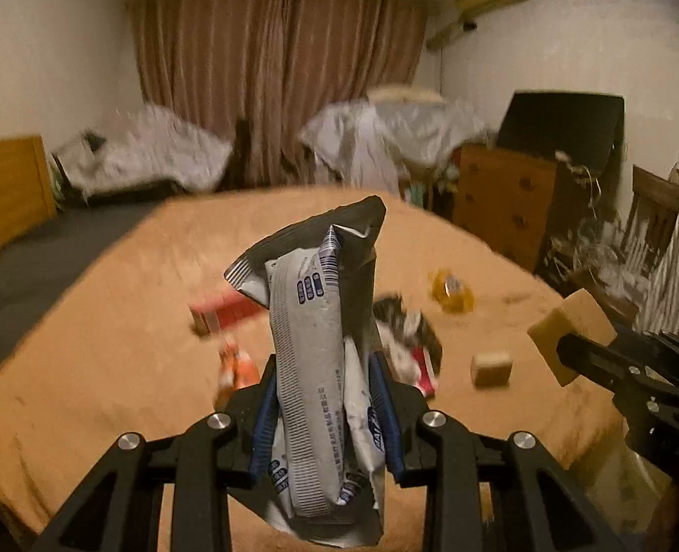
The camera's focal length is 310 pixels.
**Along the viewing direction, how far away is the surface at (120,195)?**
Roughly 1.43 m from the viewpoint.

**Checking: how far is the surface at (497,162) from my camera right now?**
I'd say 1.51 m.

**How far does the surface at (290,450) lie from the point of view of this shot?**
The camera is 0.08 m from the surface at (290,450).

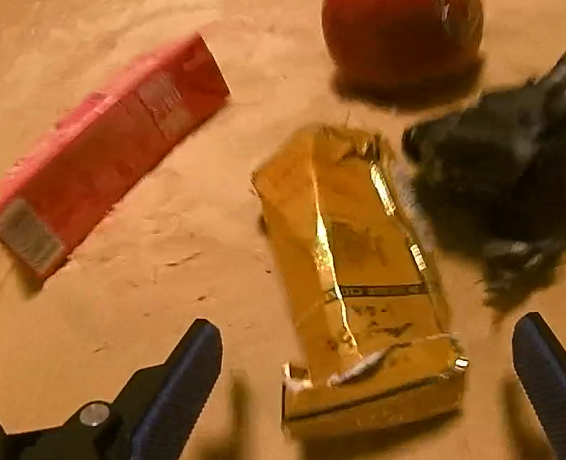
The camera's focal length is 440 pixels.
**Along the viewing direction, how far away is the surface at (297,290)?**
Roughly 0.12 m from the viewpoint.

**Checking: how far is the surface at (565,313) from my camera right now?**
I'd say 0.13 m.

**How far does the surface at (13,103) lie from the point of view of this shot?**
The camera is 0.32 m from the surface at (13,103).

